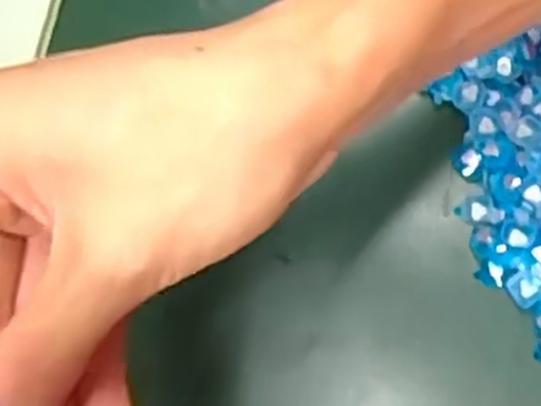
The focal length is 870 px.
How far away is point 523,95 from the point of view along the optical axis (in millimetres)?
310

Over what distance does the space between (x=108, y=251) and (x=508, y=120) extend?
0.169 meters

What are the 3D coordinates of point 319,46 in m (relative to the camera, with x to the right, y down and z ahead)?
(0.011, -0.037, 0.203)

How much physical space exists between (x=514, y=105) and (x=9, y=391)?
7.56 inches

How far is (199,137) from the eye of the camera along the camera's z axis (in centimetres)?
19.8

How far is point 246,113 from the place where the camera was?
200 millimetres

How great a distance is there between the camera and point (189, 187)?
19.9 centimetres

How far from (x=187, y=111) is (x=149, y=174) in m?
0.016

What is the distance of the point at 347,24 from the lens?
0.206 meters

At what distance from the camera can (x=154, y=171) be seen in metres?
0.197

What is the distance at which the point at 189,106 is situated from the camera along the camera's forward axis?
19.8 centimetres

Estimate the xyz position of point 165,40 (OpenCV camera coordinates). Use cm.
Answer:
(-2.5, -3.9, 21.3)

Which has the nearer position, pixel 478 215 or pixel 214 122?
pixel 214 122

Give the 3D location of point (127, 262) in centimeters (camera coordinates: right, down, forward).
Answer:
(-3.0, 1.2, 19.9)

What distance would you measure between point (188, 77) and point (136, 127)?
0.63 inches

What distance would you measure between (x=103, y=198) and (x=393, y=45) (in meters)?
0.076

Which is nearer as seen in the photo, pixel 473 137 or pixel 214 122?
pixel 214 122

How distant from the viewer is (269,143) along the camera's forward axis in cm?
20.2

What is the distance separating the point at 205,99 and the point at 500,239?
0.149 m

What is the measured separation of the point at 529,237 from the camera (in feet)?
0.988
